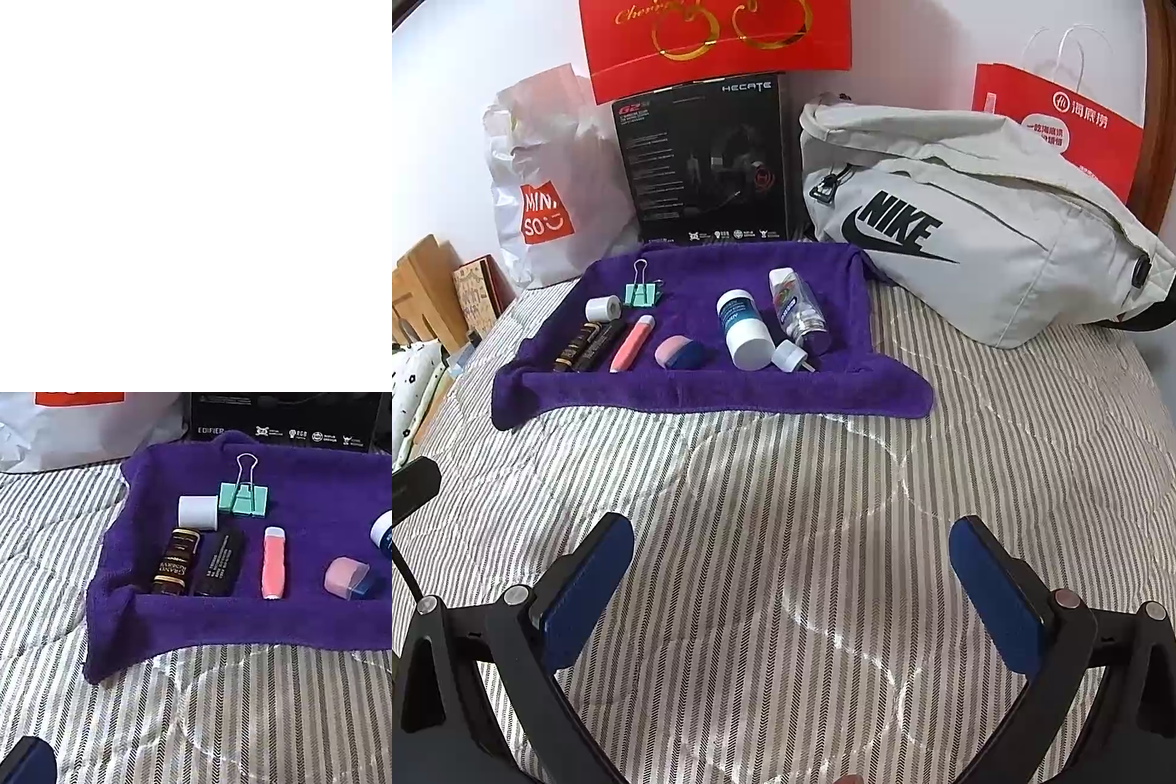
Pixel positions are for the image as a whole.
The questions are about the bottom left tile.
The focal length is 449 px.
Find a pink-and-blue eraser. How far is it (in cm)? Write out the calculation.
Location: (348, 576)
Edge pixels: (326, 571), (371, 588)
Apparent size = sqrt((371 - 326)^2 + (588 - 571)^2) = 48 px
Actual size: about 3.5 cm
Depth = focal length * actual size / apparent size = 449 * 3.5 / 48 = 32.7 cm
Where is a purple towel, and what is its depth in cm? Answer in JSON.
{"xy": [322, 618], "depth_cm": 27.8}
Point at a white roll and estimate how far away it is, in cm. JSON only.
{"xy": [196, 510], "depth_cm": 34.8}
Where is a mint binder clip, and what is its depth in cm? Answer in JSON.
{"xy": [245, 493], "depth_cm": 38.0}
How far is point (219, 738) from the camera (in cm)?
25.2
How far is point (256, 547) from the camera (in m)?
0.358
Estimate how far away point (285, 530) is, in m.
0.374
